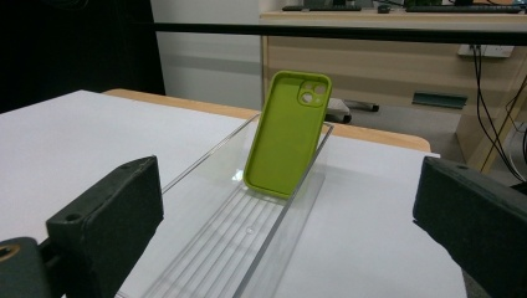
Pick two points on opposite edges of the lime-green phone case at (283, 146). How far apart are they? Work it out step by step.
Physical size ≈ 15.1 cm
Edges: (269, 193), (306, 73)
Size in pixels = √((306 − 269)² + (193 − 73)²) = 126 px
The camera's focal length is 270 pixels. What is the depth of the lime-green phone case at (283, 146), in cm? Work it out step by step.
Depth = focal length × physical size / size in pixels = 270 × 15.1 / 126 = 32.4 cm
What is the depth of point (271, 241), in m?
0.168
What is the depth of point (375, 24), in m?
1.192
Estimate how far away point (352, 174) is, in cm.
34.8
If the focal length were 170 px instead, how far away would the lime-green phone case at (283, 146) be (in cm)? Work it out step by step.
Depth = focal length × physical size / size in pixels = 170 × 15.1 / 126 = 20.4 cm
